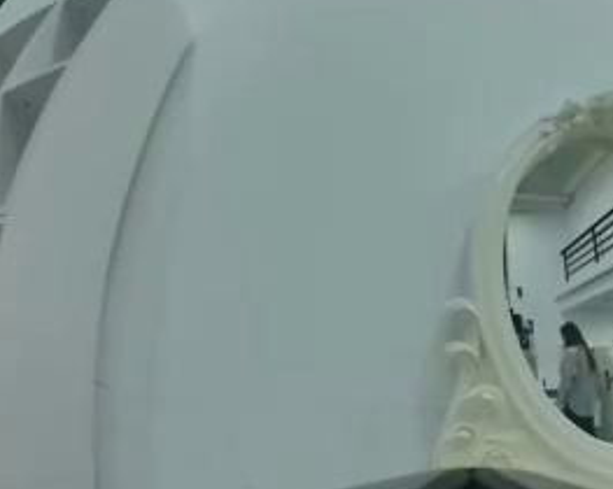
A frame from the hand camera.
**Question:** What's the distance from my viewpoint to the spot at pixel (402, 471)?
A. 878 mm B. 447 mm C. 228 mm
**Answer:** B

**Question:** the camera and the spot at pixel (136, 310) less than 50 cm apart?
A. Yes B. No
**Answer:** B

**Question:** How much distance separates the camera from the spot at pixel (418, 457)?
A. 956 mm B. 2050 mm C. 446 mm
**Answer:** C

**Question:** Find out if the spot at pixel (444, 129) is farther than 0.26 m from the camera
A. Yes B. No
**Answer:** A

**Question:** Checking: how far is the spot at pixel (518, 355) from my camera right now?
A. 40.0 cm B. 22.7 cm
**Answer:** A

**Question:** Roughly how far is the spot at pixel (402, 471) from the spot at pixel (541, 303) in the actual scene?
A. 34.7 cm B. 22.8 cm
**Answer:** A

